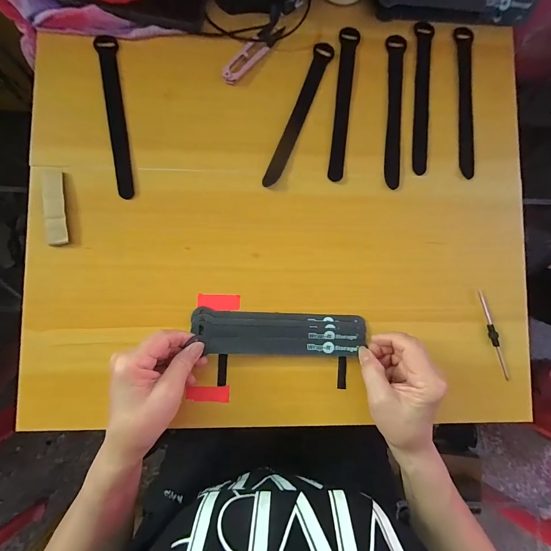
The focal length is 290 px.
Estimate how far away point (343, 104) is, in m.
0.357
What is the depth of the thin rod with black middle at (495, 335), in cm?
35.0
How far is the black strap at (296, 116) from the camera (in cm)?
35.5
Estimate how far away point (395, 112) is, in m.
0.360
